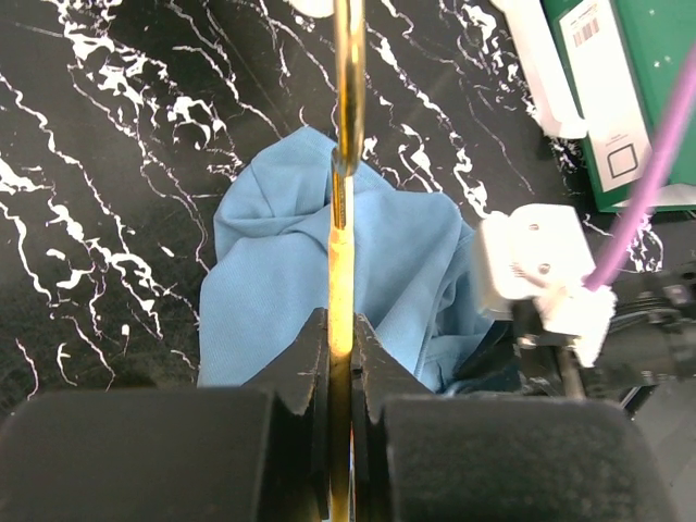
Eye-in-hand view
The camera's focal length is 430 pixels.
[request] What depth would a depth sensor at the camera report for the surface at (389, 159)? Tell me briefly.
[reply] I'd say 363 millimetres.
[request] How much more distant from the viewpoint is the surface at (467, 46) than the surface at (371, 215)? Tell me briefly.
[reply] The surface at (467, 46) is farther by 114 millimetres.
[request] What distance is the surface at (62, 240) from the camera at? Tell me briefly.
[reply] The depth is 280 millimetres.
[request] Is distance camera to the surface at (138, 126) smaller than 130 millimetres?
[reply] no
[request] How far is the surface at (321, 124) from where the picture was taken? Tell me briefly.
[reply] The camera is 353 millimetres from the surface at (321, 124).
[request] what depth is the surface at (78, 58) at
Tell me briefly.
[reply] Estimated at 312 millimetres.
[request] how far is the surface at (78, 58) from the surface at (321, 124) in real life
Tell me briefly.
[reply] They're about 186 millimetres apart.
